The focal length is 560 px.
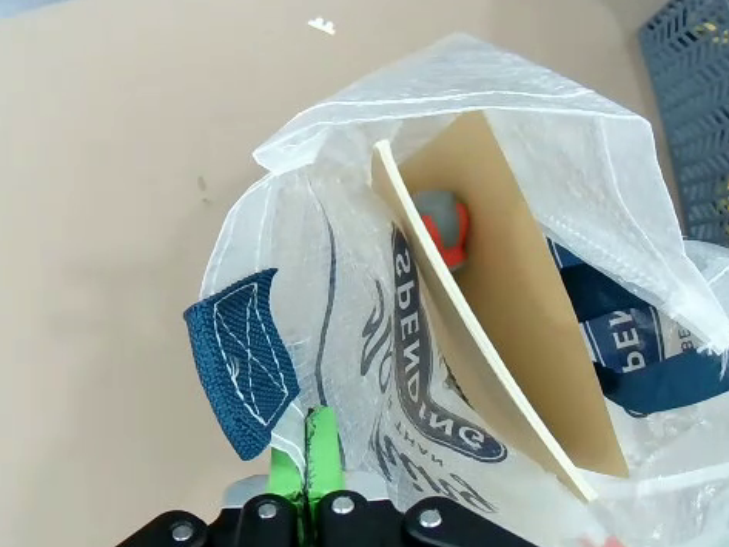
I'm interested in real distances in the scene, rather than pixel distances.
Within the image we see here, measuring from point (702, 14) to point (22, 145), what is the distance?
0.523 meters

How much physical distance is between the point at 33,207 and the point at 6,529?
24.0cm

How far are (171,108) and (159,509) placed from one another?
28.2 cm

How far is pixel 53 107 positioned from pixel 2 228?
0.313 ft

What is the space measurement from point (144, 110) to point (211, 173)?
0.069 metres

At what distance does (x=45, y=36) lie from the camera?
34.9 cm

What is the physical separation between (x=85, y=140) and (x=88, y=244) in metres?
0.074

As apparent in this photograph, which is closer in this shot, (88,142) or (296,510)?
(296,510)

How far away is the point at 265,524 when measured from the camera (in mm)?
98

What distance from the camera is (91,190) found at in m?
0.352

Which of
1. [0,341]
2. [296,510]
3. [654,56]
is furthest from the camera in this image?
[654,56]

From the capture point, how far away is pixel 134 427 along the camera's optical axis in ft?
1.142

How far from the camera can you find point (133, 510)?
344 mm

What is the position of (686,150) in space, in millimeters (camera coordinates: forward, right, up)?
(419, 277, 107)

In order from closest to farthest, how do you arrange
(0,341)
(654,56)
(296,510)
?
1. (296,510)
2. (0,341)
3. (654,56)

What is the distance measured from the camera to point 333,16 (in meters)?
0.390

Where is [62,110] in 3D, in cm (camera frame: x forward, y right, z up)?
(35.0, -21.5, 12.0)

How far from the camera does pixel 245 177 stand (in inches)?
14.65

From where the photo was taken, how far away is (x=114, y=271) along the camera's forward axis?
1.155 ft

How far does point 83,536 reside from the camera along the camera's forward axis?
335mm

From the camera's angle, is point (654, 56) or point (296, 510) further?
point (654, 56)

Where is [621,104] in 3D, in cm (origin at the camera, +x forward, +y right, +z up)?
(43.1, 22.1, 14.6)
